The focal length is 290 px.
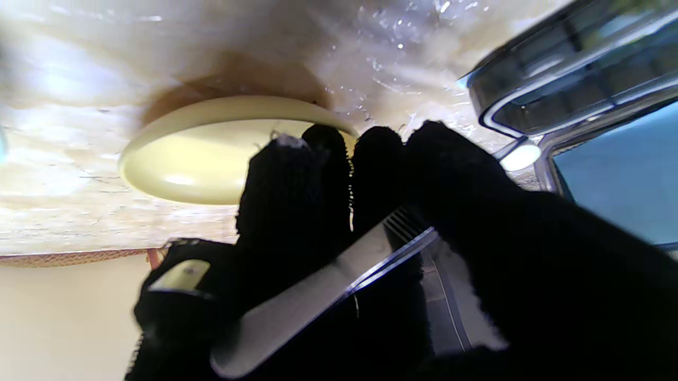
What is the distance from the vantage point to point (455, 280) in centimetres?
81.7

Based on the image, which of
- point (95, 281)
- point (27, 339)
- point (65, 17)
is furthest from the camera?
point (95, 281)

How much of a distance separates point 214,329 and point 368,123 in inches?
4.38

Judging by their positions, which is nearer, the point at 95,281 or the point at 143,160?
the point at 143,160

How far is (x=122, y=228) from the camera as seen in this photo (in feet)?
0.904

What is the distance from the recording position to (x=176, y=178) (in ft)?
0.447

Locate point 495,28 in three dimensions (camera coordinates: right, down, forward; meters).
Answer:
(0.054, -0.051, 0.092)

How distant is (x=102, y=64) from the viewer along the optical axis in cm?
8.2

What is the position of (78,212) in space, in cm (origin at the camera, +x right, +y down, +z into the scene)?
(-18.1, 1.7, 20.9)

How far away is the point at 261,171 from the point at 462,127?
0.433ft

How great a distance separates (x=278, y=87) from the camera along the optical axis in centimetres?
10.5

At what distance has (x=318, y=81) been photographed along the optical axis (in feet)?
0.345

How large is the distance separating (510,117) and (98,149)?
181mm

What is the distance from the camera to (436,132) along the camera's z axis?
0.081 m

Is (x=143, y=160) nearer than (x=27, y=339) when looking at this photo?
Yes

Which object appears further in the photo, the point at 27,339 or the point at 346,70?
the point at 27,339

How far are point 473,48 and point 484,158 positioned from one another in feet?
0.169

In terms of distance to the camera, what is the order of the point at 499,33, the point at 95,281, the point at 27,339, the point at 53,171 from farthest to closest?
the point at 95,281, the point at 27,339, the point at 53,171, the point at 499,33

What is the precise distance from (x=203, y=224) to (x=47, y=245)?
0.512 ft

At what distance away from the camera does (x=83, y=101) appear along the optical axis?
0.315 ft

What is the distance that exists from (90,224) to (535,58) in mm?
313

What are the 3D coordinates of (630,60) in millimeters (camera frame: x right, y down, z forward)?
(114, -48, 106)

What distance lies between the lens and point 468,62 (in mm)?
107
